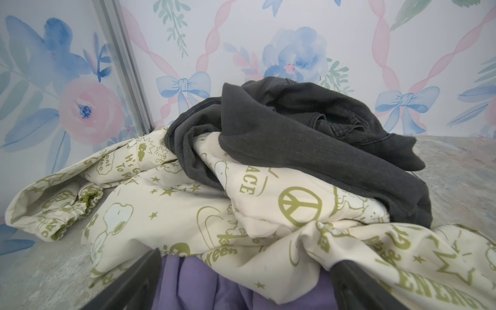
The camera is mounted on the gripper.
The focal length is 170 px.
Operator: Sideways move to line up with the cloth at (272,116), please. Roughly is fine. Tell me briefly.
Robot: Estimate: 25 mm right.
Operator: How far should the end effector advance along its axis to be level with the cloth at (272,116)? Roughly is fine. Tell me briefly.
Robot: 79 mm from the fingertips.
Operator: How far do you have to raise or lower the gripper, in its own frame, to point straight at the cloth at (272,116)? Roughly is fine. Answer in a sentence.
Robot: I'd say 53 mm up.
